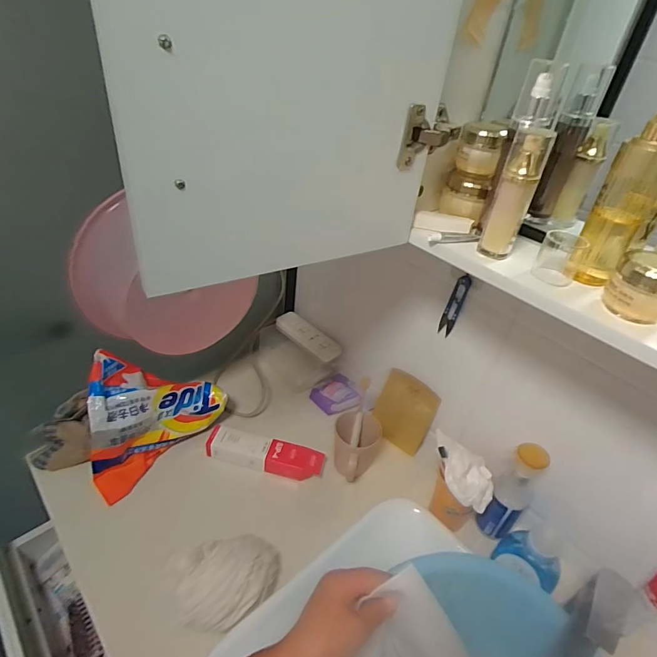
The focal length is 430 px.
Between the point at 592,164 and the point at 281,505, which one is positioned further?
the point at 281,505

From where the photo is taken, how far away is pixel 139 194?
0.327 m

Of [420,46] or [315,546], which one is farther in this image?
[315,546]

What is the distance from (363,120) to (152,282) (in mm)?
253

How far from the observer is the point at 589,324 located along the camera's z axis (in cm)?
40.2

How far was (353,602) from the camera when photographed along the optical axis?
396mm

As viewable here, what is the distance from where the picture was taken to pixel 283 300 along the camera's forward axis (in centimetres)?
100.7

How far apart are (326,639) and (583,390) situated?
0.468m

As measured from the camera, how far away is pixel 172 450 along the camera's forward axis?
779mm

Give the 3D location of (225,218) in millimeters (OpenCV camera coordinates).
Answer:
(-92, -99, 385)

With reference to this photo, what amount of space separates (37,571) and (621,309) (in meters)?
1.006

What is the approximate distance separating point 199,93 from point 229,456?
619mm

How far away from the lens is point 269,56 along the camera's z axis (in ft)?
1.141

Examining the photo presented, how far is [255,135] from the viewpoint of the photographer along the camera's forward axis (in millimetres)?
371

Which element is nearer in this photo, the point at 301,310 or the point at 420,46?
the point at 420,46

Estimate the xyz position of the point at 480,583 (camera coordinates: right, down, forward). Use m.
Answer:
(0.197, 0.332, 0.558)

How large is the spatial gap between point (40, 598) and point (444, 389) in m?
0.841

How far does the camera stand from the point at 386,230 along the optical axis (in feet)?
1.632

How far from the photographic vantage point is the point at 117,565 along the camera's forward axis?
78.6cm

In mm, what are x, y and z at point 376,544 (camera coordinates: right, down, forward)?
(71, 322, 640)

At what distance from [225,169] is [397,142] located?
0.185 m

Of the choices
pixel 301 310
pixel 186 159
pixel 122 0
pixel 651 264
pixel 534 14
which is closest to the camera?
pixel 122 0

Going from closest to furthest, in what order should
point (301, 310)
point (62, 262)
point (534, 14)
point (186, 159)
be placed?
1. point (186, 159)
2. point (534, 14)
3. point (62, 262)
4. point (301, 310)
